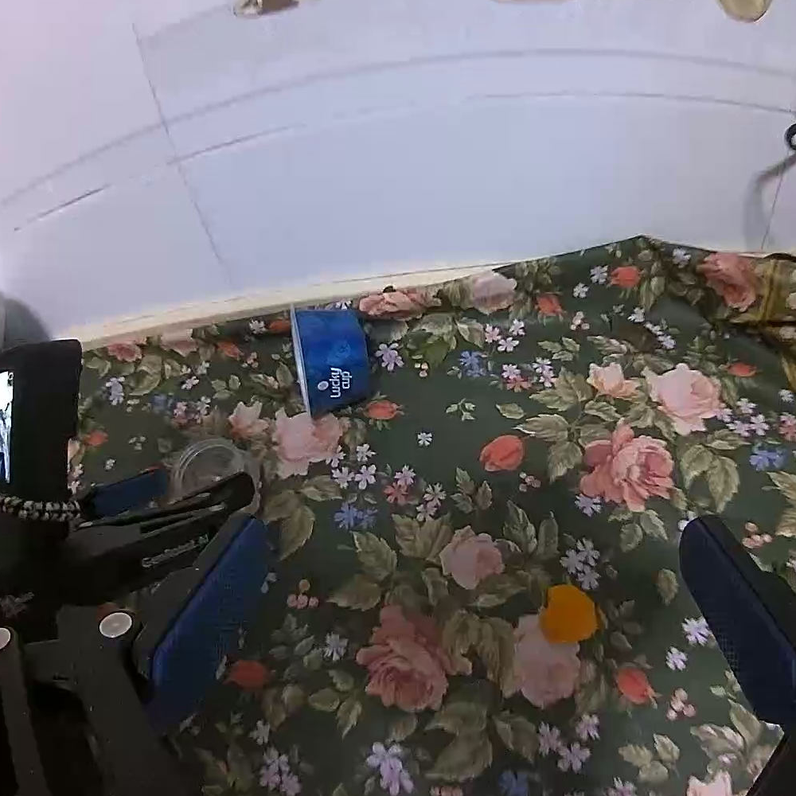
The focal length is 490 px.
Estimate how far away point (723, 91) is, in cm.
25.0
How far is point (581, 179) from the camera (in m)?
0.30
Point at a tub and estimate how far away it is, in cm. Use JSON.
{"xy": [329, 367], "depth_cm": 28.9}
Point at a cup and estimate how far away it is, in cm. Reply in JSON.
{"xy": [212, 464], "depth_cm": 30.3}
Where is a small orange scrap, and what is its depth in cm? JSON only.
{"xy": [571, 611], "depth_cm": 22.8}
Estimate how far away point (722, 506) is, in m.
0.26
